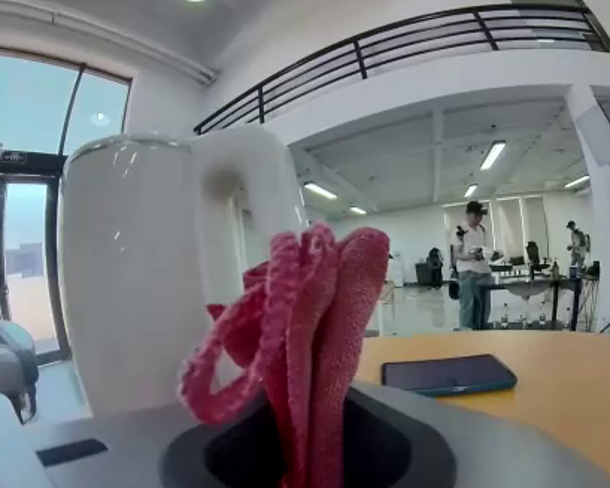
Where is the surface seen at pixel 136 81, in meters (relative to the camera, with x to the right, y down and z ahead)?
(-3.078, -3.018, 3.144)

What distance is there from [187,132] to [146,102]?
965mm

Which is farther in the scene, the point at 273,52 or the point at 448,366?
the point at 273,52

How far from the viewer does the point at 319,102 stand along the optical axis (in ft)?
9.024

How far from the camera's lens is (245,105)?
3.532 m

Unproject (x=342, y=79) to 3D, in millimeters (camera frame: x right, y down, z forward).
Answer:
(484, -2245, 2715)

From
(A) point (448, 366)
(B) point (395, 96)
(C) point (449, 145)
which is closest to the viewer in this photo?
(A) point (448, 366)

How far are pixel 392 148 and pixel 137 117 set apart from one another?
4419 millimetres

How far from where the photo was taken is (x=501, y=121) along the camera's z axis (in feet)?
7.900

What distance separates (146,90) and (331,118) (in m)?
3.570

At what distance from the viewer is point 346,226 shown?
635.5 centimetres

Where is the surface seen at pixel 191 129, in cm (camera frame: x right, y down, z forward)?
(-231.1, -236.8, 414.8)

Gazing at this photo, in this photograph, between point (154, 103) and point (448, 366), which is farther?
point (154, 103)

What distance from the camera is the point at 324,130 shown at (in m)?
2.770

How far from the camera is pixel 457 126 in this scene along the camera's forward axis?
2693 mm

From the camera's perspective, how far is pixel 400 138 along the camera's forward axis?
308.3 cm

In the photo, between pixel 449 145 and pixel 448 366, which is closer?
pixel 448 366

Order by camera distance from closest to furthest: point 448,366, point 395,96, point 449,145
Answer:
point 448,366 → point 395,96 → point 449,145

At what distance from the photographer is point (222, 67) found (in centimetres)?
395.6

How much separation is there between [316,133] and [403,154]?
66.67 inches

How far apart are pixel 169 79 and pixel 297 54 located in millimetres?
2664

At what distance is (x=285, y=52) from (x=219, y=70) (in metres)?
1.725

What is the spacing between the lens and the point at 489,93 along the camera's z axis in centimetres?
178.9
